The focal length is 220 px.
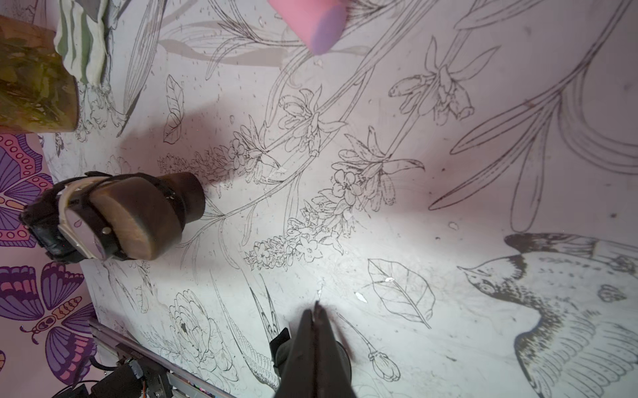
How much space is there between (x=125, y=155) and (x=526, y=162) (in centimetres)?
40.2

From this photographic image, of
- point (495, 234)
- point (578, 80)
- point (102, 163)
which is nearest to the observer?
point (578, 80)

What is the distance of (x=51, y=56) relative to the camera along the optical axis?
1.044 ft

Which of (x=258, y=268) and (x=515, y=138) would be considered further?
(x=258, y=268)

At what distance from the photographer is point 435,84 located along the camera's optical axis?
0.112 metres

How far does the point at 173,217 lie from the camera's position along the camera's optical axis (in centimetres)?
13.9

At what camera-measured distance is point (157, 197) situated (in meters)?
0.133

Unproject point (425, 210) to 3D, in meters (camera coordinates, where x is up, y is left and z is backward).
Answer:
(-0.008, -0.063, -0.126)

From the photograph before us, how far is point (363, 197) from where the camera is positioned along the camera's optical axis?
0.468 feet

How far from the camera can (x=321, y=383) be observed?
6.1 cm

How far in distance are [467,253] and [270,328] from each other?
0.595 feet

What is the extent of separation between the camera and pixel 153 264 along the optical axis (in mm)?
323

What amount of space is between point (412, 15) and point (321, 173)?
0.304 ft

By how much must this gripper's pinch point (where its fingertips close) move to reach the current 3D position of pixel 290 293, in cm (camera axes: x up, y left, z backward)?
(-2.9, 2.1, -9.8)

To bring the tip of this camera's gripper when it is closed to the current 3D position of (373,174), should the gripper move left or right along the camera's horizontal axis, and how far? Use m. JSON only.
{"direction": "right", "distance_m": 0.036}

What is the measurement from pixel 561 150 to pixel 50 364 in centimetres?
94.6

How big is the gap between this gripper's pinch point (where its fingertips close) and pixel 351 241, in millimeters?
67

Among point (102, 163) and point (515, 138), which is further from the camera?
point (102, 163)

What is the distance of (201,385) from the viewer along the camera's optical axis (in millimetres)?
319

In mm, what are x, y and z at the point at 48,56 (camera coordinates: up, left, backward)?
(182, 374, -316)

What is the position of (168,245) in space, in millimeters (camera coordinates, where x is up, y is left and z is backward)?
(-30, 90, -140)

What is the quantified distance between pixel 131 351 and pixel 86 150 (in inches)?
14.25

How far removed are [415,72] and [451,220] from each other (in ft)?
0.245

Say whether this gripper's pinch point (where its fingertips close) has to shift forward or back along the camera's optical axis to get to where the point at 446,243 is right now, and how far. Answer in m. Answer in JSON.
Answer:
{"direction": "forward", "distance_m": 0.028}

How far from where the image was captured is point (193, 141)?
22.0 cm

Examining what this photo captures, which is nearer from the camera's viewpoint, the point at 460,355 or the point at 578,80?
the point at 578,80

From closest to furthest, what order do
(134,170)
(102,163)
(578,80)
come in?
(578,80) → (134,170) → (102,163)
